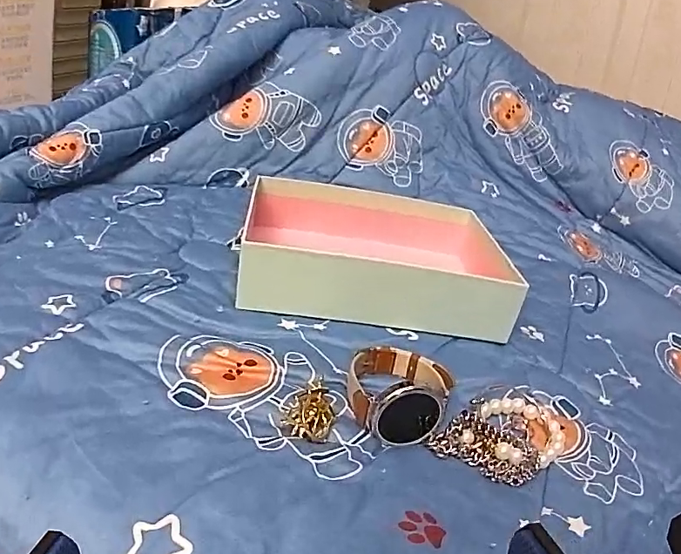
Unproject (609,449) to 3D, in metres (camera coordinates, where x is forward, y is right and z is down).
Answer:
(0.298, 0.175, 0.102)

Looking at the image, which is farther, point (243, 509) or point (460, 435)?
point (460, 435)

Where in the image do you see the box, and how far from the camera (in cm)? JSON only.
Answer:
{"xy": [374, 293], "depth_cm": 35.5}

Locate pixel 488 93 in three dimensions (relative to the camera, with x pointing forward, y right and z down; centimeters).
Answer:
(63.8, 18.9, -23.9)

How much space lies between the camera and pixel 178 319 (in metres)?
0.327

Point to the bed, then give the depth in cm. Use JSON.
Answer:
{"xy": [89, 489], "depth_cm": 19.2}

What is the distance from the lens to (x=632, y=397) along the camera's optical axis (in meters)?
0.363

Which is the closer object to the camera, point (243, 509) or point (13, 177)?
point (243, 509)

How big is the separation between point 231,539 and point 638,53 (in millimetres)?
1571

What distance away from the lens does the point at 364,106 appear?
0.596 m

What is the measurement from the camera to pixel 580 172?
25.47 inches

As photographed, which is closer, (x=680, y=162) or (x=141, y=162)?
(x=141, y=162)

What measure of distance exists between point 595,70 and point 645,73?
0.150 m

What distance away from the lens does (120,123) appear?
19.50 inches

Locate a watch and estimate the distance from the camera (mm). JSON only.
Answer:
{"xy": [402, 401], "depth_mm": 264}

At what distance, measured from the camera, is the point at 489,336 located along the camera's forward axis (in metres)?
0.378

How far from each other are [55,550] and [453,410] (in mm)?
250

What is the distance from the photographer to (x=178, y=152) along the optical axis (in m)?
0.541

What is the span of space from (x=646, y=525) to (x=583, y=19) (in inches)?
57.86

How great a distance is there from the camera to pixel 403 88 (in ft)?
1.988
